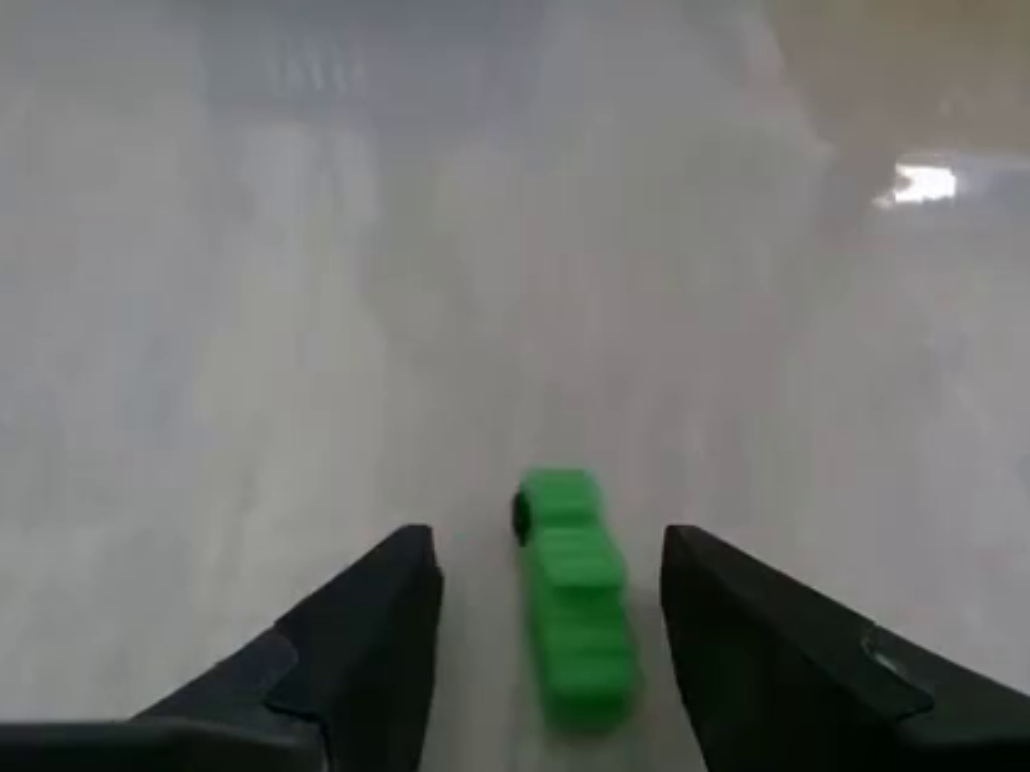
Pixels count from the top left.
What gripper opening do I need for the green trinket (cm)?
1.3 cm

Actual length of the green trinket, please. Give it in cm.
3.6 cm

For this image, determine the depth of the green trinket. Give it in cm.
10.3 cm

